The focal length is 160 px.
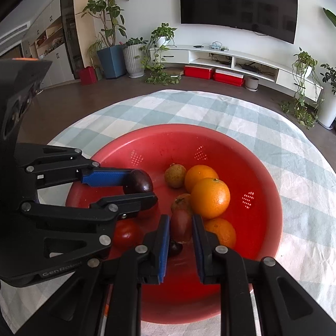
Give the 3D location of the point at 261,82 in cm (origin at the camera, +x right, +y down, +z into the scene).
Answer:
(115.5, -112.0, 154.7)

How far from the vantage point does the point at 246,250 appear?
0.105 meters

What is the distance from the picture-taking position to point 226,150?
0.168 metres

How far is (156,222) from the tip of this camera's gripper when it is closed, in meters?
0.048

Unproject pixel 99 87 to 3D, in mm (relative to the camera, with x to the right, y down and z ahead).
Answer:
(-1032, -1189, 1966)

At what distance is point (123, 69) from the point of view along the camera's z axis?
2073mm

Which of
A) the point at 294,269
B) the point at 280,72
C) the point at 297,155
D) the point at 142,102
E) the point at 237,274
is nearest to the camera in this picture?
the point at 237,274

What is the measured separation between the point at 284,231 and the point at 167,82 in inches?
75.52

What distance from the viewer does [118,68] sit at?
199.1cm

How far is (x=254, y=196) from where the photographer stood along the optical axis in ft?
0.449

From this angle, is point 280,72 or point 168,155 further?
point 280,72

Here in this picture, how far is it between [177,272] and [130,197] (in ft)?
0.276

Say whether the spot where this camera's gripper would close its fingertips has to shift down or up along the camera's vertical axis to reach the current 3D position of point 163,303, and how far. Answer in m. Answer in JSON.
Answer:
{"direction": "down", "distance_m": 0.041}

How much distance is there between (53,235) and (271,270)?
4.48 inches

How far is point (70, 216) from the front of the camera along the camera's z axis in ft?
0.265

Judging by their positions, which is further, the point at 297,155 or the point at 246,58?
the point at 246,58

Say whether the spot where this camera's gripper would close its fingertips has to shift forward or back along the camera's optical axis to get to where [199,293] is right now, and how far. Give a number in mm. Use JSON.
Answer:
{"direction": "back", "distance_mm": 41}

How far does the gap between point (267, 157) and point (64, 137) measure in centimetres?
40.7

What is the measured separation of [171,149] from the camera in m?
0.200

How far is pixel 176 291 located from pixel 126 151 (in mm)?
155

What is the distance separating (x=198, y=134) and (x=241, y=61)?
1953 millimetres

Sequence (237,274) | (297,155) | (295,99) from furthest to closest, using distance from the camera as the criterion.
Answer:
1. (295,99)
2. (297,155)
3. (237,274)

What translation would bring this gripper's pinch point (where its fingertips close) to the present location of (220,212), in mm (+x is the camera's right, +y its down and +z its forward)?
(35, -7, 5)

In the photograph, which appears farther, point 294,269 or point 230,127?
point 230,127

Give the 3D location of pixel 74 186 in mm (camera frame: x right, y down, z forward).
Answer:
(-93, 16, 137)

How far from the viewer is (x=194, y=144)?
0.190 m

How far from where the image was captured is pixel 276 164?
0.210 meters
